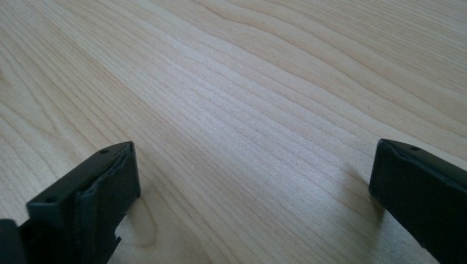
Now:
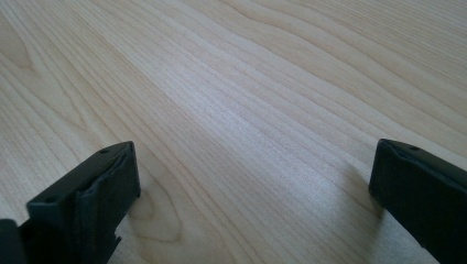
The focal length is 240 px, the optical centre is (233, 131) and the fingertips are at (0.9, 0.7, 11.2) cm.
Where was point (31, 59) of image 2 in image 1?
[1, 68]
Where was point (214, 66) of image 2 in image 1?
[188, 67]
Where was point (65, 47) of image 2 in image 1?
[36, 54]
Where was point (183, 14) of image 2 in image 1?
[156, 16]
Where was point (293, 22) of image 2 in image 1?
[267, 20]
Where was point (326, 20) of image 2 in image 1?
[300, 17]
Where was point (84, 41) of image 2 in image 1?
[55, 47]
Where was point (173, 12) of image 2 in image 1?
[146, 15]
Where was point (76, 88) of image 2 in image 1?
[48, 95]
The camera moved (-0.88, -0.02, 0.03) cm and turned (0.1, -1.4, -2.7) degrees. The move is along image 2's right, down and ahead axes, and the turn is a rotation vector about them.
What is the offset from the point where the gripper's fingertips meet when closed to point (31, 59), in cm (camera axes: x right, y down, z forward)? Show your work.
In image 1: (1, 68)
Lens distortion: small
With the camera's turn undone = (1, 68) rotated by (-0.1, 1.4, 2.7) degrees = (15, 59)
Shift in x = 15 − 31 = -16 px
Pixels from centre = 15 − 233 = -218 px
Depth = (focal length × move right − pixels from centre × move ahead) / shift = (240 × (-0.88) − (-218) × 0.03) / (-16) = (-211.2 − (-6.54)) / (-16) = -204.66 / (-16) = 12.8 cm
Right of the camera = (x − centre x) × depth / focal length = (31 − 233) × 12.8 / 240 = -10.8 cm
Down from the camera = (y − centre y) × depth / focal length = (59 − 131) × 12.8 / 240 = -3.8 cm
Offset = (right, down, depth) − fingertips = (-10.8, -3.8, 12.8) − (0.9, 0.7, 11.2) = (-11.7, -4.5, 1.6) cm
Between the fingers? no
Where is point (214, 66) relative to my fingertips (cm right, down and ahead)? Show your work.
In image 1: (188, 67)
Lens distortion: small
With the camera's turn undone = (188, 67) rotated by (-0.1, 1.4, 2.7) degrees = (197, 66)
Shift in x = 197 − 214 = -17 px
Pixels from centre = 197 − 233 = -36 px
Depth = (focal length × move right − pixels from centre × move ahead) / shift = (240 × (-0.88) − (-36) × 0.03) / (-17) = (-211.2 − (-1.08)) / (-17) = -210.12 / (-17) = 12.4 cm
Right of the camera = (x − centre x) × depth / focal length = (214 − 233) × 12.4 / 240 = -1.0 cm
Down from the camera = (y − centre y) × depth / focal length = (66 − 131) × 12.4 / 240 = -3.4 cm
Offset = (right, down, depth) − fingertips = (-1.0, -3.4, 12.4) − (0.9, 0.7, 11.2) = (-1.9, -4.1, 1.2) cm
Between the fingers? no
